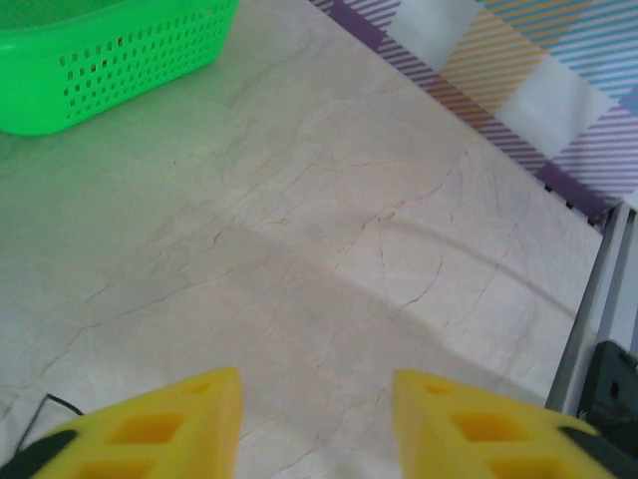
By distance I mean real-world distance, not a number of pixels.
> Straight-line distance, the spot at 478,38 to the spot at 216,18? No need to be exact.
Approximately 31 cm.
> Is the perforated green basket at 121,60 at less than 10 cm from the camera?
No.
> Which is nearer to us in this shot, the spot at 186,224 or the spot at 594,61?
The spot at 186,224.
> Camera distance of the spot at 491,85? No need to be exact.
Approximately 47 cm.
